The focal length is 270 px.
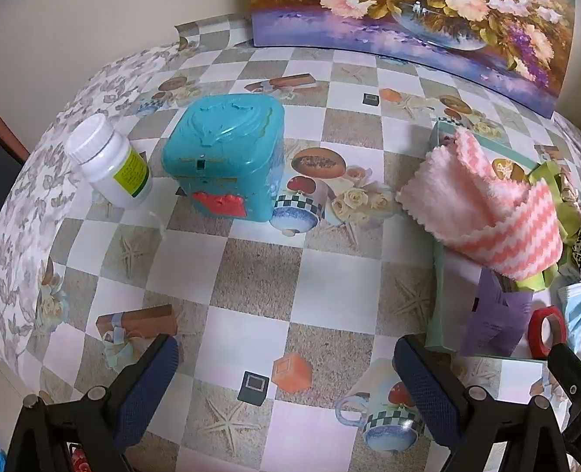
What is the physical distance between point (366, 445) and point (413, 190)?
0.708ft

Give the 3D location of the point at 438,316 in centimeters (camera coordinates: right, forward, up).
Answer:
(10.5, 16.1, -5.4)

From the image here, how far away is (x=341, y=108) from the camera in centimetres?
29.4

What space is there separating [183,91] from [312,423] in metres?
0.44

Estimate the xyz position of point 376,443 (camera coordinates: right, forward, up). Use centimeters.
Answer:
(6.7, 14.9, -15.5)

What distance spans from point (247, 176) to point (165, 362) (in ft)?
0.38

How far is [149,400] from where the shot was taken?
7.1 centimetres

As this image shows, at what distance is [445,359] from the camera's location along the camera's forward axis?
0.568 feet

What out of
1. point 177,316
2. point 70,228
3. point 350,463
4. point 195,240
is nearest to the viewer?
point 350,463

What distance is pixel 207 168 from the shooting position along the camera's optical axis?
6.30 inches

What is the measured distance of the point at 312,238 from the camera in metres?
0.23

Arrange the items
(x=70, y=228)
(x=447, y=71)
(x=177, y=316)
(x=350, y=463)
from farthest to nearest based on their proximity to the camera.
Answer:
(x=447, y=71) > (x=70, y=228) > (x=177, y=316) > (x=350, y=463)

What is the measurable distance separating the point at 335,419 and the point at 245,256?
15.0 cm

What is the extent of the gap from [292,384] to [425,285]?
134 mm

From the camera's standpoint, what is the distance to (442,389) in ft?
0.22

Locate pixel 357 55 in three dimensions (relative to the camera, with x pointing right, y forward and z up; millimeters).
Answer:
(108, 354, 296)

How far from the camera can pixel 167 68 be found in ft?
1.29

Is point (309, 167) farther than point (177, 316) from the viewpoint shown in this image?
Yes

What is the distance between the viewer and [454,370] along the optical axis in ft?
0.55

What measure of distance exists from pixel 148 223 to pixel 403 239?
0.24 meters

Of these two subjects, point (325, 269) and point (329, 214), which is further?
point (329, 214)

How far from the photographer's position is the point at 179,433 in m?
0.16

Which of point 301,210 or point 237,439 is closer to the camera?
point 237,439
